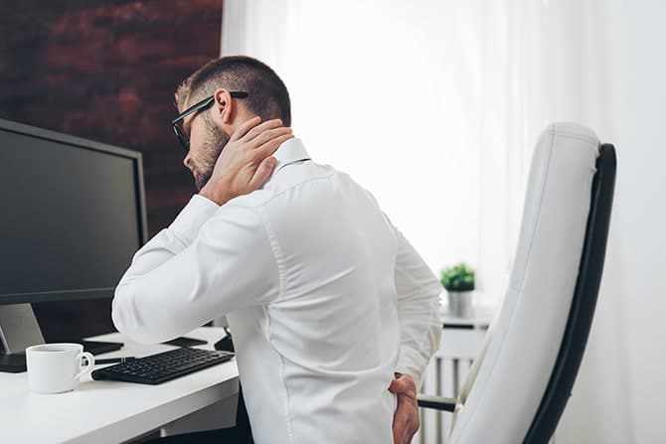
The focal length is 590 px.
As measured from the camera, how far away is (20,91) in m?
2.39

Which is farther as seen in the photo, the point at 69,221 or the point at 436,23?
the point at 436,23

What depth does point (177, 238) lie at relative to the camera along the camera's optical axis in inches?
37.6

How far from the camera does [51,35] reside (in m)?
2.39

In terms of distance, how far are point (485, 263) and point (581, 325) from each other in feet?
4.30

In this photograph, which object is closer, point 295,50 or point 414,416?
point 414,416

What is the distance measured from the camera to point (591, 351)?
181 cm

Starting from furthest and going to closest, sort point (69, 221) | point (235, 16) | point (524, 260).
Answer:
point (235, 16) → point (69, 221) → point (524, 260)

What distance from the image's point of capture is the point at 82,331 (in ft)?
7.39

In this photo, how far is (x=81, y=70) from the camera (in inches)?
93.4

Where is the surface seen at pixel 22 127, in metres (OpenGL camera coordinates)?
(-0.67, 0.20, -1.26)

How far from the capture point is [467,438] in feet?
2.19

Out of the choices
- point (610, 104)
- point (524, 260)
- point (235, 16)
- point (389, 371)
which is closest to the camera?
point (524, 260)

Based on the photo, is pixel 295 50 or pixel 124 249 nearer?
pixel 124 249

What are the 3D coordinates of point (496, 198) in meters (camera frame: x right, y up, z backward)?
(0.54, 0.08, -1.94)

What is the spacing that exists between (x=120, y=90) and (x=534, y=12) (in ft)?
5.15

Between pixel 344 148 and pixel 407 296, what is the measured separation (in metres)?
1.04

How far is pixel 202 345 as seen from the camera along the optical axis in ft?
4.83

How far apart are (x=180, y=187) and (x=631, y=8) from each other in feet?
5.47

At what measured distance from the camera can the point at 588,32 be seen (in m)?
1.90

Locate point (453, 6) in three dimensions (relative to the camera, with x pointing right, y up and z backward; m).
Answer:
(0.42, 0.75, -2.05)

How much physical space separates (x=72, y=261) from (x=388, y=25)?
138 centimetres

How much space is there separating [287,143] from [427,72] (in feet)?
4.00
